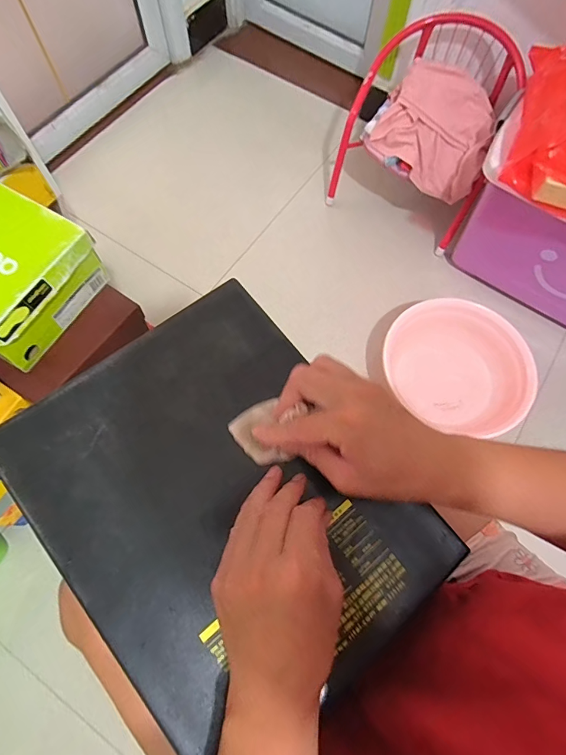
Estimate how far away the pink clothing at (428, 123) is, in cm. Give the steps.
Opposite edges: (480, 84), (409, 180)
True span ≈ 27.6 cm
Apparent span = √((480 - 409)² + (180 - 84)²) = 119 px
Focal length ≈ 400 px
Depth = focal length × true span / apparent span = 400 × 27.6 / 119 = 92.8 cm
